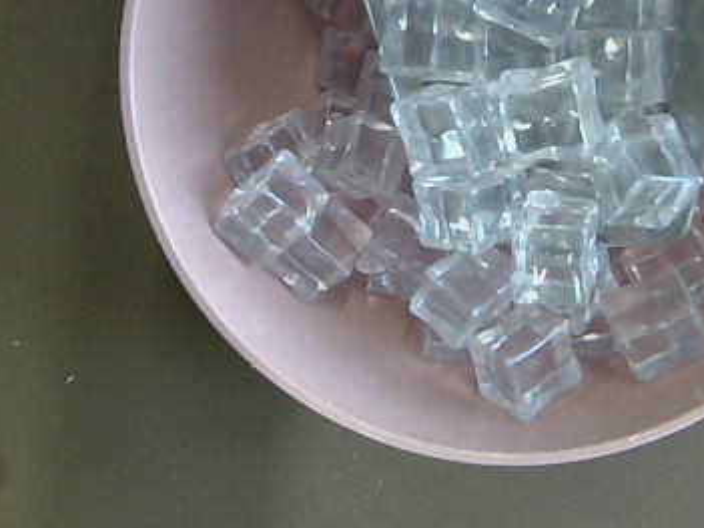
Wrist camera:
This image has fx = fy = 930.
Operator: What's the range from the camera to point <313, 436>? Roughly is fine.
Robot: Maybe 355 mm.
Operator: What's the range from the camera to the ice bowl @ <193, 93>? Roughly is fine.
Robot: Maybe 267 mm.
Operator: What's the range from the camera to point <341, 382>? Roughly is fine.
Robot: Maybe 265 mm.
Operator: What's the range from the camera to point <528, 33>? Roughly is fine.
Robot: Maybe 237 mm.
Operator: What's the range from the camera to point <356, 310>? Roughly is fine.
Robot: Maybe 299 mm.
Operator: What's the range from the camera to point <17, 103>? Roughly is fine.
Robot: Maybe 340 mm.
